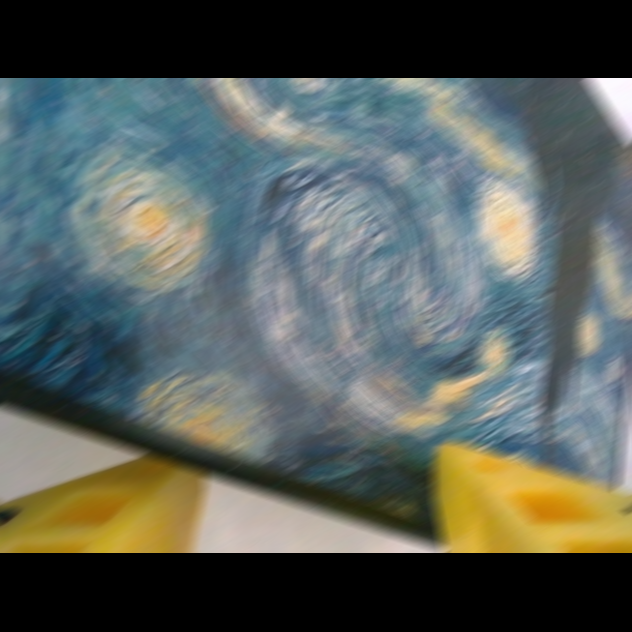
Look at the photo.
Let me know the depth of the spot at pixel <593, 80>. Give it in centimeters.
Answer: It's about 37 centimeters away.
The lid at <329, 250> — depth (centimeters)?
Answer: It's 8 centimeters away.
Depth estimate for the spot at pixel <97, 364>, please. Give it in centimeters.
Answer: I'd estimate 6 centimeters.
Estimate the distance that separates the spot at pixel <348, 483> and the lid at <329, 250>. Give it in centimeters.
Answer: It's about 5 centimeters.
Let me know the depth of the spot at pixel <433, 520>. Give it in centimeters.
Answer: Its depth is about 9 centimeters.
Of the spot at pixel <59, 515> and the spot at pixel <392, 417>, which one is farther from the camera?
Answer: I'd go with the spot at pixel <392, 417>.
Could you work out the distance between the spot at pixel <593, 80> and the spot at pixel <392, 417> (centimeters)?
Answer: My estimate is 44 centimeters.
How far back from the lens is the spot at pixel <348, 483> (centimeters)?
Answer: Roughly 8 centimeters from the viewpoint.
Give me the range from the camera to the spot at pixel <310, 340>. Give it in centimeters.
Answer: It's 8 centimeters away.
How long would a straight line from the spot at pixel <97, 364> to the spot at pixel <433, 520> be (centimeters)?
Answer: ~8 centimeters
